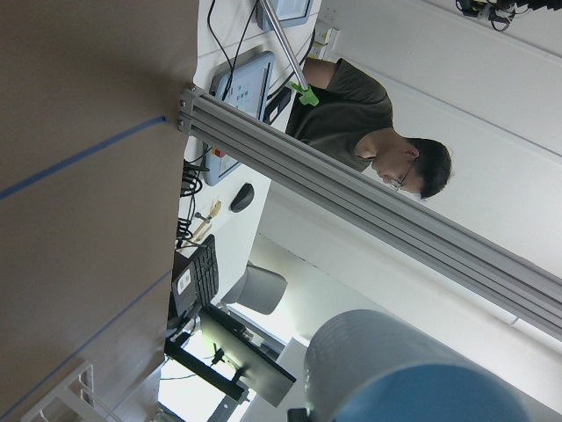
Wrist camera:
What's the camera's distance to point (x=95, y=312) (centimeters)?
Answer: 76.7 cm
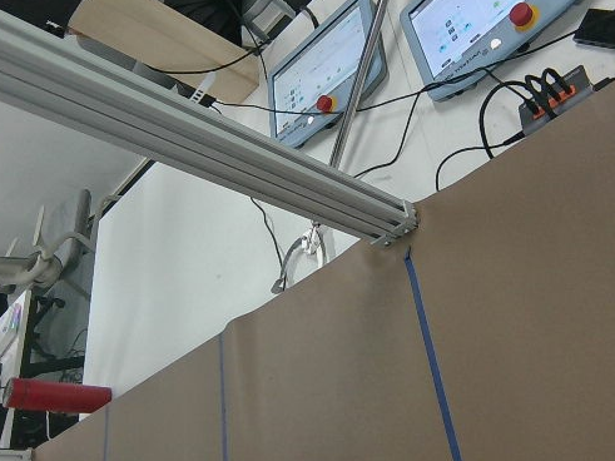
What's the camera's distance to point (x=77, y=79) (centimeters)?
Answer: 44.6 cm
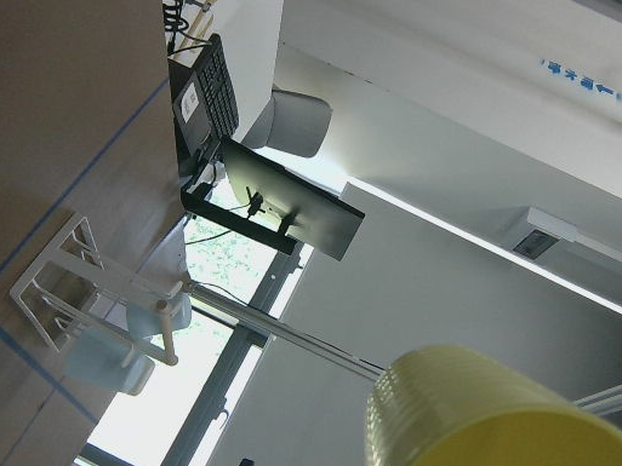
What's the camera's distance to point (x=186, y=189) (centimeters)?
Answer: 135.5 cm
